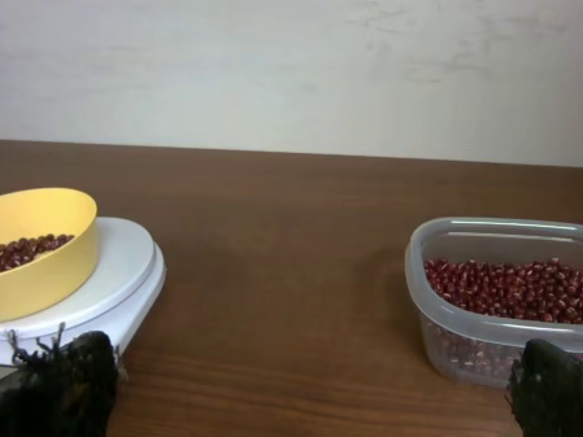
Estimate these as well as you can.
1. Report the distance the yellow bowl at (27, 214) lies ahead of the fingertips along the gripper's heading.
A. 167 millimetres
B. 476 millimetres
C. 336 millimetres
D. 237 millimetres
D
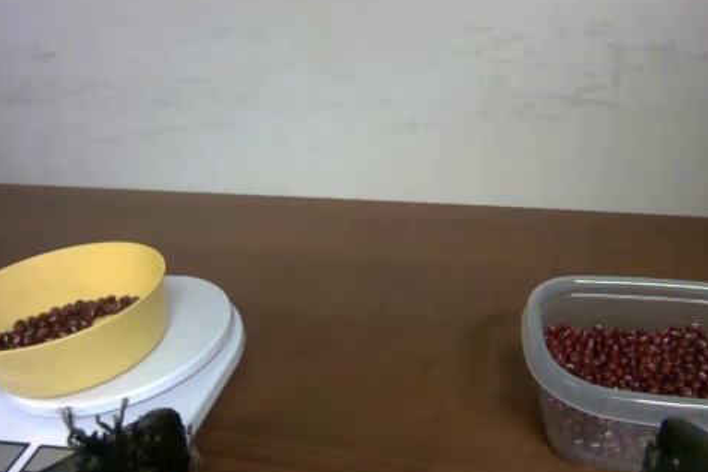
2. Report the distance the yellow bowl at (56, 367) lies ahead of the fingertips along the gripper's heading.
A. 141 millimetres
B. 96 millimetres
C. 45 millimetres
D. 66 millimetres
A
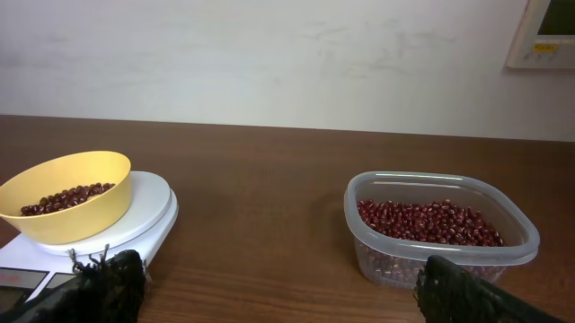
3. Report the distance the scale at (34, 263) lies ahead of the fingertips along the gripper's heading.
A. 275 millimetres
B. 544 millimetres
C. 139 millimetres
C
